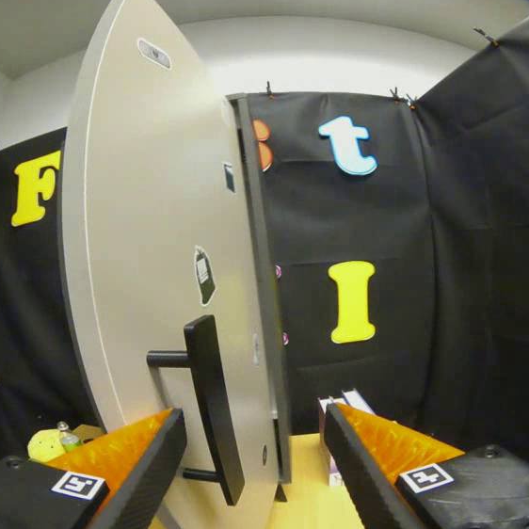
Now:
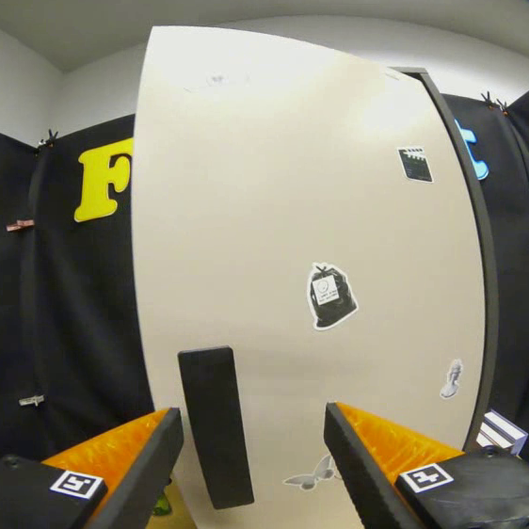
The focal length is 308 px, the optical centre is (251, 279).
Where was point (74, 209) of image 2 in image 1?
[11, 215]
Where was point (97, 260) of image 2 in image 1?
[33, 257]
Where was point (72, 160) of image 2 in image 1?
[10, 172]
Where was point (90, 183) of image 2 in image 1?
[24, 192]
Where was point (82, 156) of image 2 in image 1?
[17, 168]
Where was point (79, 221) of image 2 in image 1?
[15, 226]
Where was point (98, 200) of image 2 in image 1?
[30, 207]
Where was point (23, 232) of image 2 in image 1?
out of view
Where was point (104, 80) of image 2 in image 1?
[41, 93]
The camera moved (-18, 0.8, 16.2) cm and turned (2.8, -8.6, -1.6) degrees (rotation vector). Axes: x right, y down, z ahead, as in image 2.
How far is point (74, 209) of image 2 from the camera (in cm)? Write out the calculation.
In image 1: (11, 215)
Lens distortion: too large to triangulate
Depth ≈ 83.3 cm
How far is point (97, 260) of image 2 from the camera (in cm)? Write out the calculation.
In image 1: (33, 257)
Lens distortion: too large to triangulate
Depth ≈ 80.9 cm
